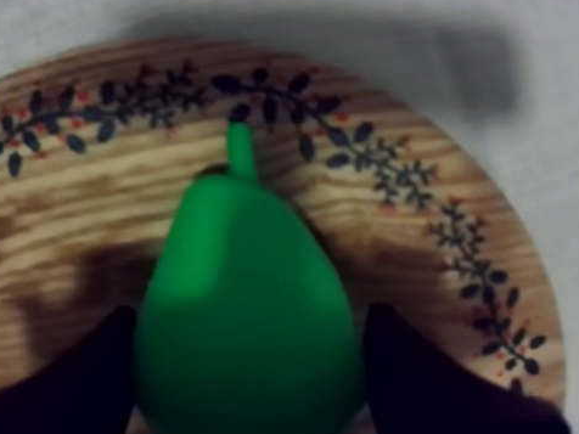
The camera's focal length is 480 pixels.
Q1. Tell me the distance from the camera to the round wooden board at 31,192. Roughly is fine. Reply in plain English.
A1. Its depth is about 13 cm.

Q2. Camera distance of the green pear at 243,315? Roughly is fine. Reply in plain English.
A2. It's roughly 10 cm from the lens.

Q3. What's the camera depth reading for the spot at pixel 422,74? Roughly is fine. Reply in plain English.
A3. Roughly 15 cm.

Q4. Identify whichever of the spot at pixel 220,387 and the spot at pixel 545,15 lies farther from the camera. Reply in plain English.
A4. That's the spot at pixel 545,15.

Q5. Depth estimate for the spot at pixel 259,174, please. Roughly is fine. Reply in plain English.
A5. About 14 cm.

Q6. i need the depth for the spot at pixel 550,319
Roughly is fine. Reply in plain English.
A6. Depth: 15 cm.

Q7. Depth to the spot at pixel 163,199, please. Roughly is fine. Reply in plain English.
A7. The depth is 14 cm.

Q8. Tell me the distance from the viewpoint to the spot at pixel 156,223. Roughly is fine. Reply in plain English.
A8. The camera is 14 cm from the spot at pixel 156,223.

